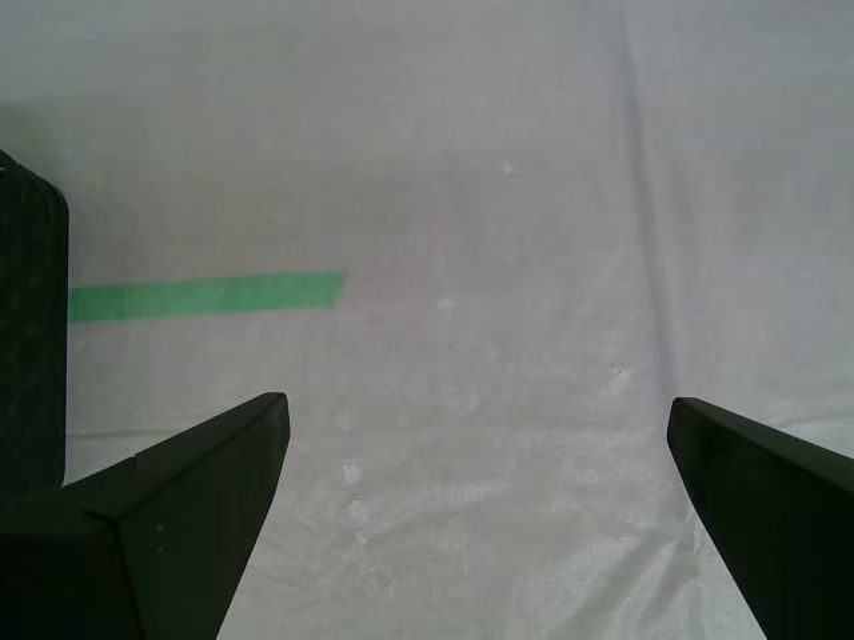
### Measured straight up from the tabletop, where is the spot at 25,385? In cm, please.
2.8 centimeters

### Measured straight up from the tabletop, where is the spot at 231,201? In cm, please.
0.0 centimeters

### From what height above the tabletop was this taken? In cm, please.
26.4 centimeters

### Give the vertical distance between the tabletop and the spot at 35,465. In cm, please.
2.0 centimeters

